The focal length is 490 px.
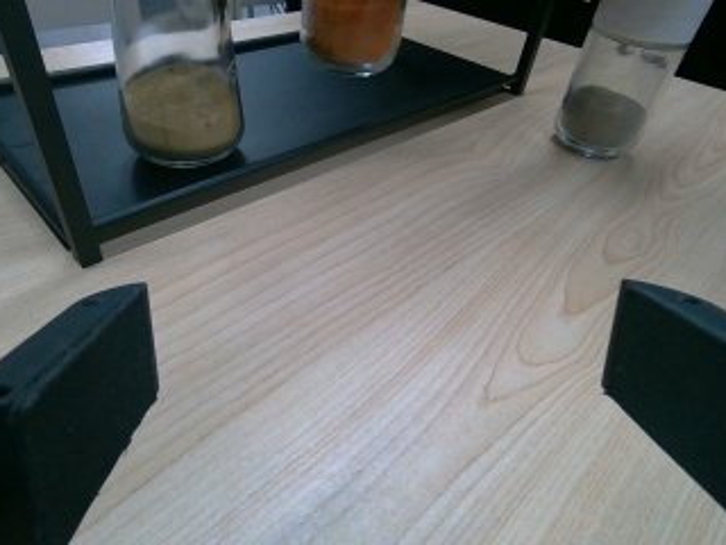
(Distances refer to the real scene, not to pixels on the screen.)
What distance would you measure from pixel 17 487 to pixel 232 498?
0.10 m

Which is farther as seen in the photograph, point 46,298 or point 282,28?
point 282,28

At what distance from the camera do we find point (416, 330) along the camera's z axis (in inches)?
8.57

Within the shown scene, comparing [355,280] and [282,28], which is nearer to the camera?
[355,280]

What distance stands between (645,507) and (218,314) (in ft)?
0.56

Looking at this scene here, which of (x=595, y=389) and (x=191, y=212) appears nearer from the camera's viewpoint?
(x=595, y=389)

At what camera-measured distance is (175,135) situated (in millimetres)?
255

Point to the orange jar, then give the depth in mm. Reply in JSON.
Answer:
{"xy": [352, 32], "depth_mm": 286}

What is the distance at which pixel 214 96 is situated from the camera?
0.26 meters

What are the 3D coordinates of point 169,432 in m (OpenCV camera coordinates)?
(-0.066, 0.055, 0.164)

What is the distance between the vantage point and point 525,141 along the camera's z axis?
0.38 metres

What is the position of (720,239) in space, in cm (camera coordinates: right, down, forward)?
(21.0, -1.9, 30.5)

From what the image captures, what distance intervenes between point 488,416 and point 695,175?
0.29m

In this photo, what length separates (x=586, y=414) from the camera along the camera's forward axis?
0.644 feet

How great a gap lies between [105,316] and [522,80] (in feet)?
1.45

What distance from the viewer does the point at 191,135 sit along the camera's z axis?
25.8 centimetres

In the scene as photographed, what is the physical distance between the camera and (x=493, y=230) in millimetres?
284

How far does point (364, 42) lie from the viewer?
0.942ft
